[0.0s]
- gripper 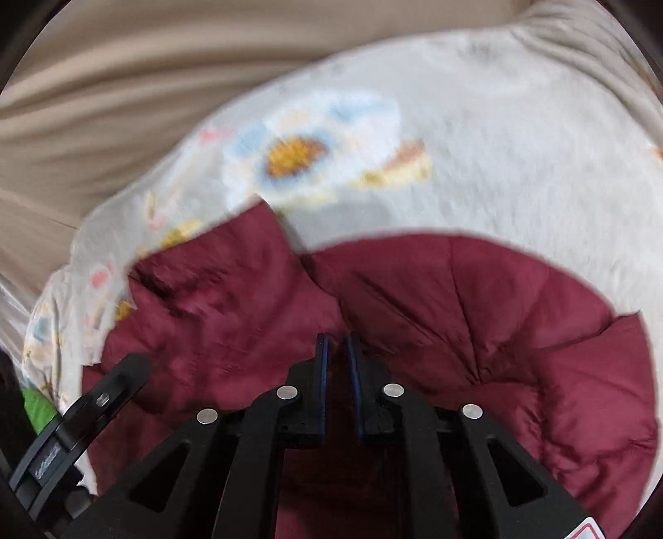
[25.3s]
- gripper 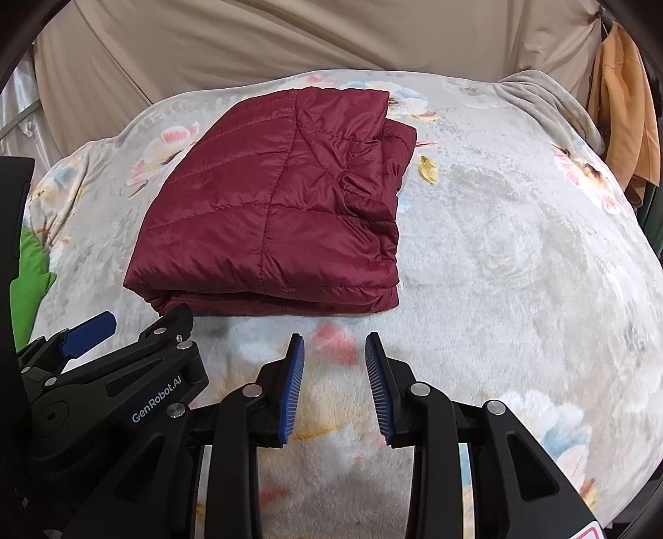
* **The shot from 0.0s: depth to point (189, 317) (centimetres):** 16.6
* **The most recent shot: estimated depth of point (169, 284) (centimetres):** 17.1
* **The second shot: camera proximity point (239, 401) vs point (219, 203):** point (239, 401)
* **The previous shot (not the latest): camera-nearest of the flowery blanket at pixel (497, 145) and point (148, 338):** flowery blanket at pixel (497, 145)
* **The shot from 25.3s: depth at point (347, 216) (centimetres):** 18.2
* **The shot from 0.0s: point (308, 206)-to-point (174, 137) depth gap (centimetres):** 12.9
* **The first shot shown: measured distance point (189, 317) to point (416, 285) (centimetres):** 15.6
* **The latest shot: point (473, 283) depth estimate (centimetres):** 21.5
